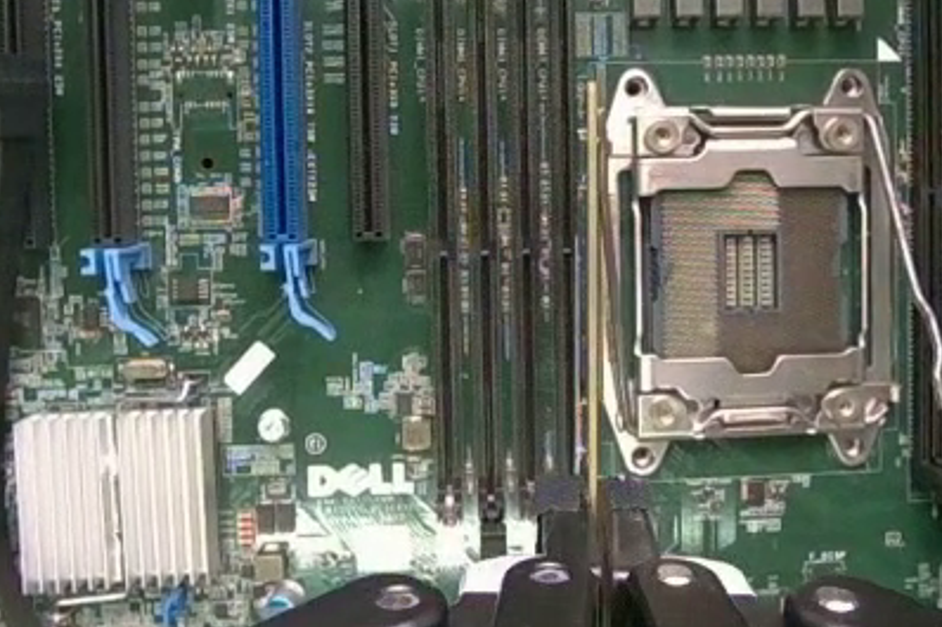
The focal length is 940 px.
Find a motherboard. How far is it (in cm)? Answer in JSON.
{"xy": [547, 55], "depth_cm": 23.4}
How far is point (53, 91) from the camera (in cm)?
22.6
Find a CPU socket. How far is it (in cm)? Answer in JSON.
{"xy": [749, 233], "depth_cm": 23.8}
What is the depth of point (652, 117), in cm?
23.3
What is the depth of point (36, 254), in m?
0.23
